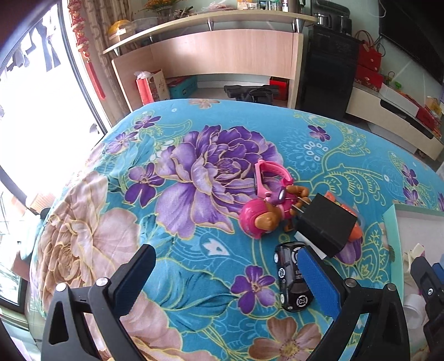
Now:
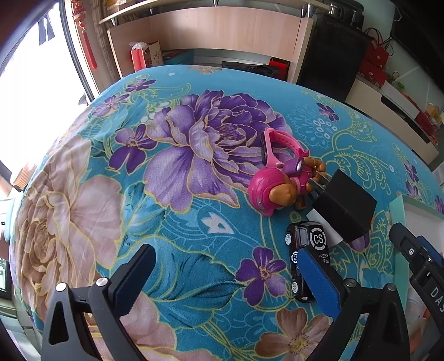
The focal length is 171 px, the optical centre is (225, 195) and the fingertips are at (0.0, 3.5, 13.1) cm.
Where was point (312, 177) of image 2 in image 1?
[295, 203]
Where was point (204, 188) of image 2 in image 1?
[205, 218]
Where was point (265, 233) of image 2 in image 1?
[256, 254]
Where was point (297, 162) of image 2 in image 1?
[280, 192]
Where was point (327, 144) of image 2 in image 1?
[317, 166]
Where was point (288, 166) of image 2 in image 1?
[275, 194]
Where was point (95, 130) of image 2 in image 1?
[110, 167]
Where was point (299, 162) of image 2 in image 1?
[281, 191]
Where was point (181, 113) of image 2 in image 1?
[184, 150]
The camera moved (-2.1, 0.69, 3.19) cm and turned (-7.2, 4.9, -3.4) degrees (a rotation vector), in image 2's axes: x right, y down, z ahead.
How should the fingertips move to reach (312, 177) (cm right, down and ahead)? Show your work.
Same point in image 1: (295, 203)
Lens distortion: too large to triangulate
Estimated depth: about 14.5 cm
Right of the camera: about 8.2 cm
Down from the camera: about -1.8 cm
Offset = (right, down, depth) - fingertips = (8.2, -1.8, 14.5) - (0.0, 3.5, 13.1) = (8.2, -5.3, 1.4) cm
Is that point where the fingertips would close? no
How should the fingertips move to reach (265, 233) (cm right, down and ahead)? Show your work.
Same point in image 1: (256, 254)
Lens distortion: small
Without the rotation = (256, 254) rotated by (7.2, -4.9, 3.4) degrees = (238, 232)
Parallax in x = 238 - 265 = -27 px
Pixels from centre = 238 - 225 = 13 px
Depth = (focal length * move right - pixels from centre * move ahead) / parallax = (171 * (-2.1) - 13 * 3.19) / (-27) = (-359.1 - 41.47) / (-27) = -400.57 / (-27) = 14.8 cm
Right of the camera: about 3.7 cm
Down from the camera: about 3.4 cm
Offset = (right, down, depth) - fingertips = (3.7, 3.4, 14.8) - (0.0, 3.5, 13.1) = (3.7, -0.1, 1.7) cm
Is that point where the fingertips would close? no
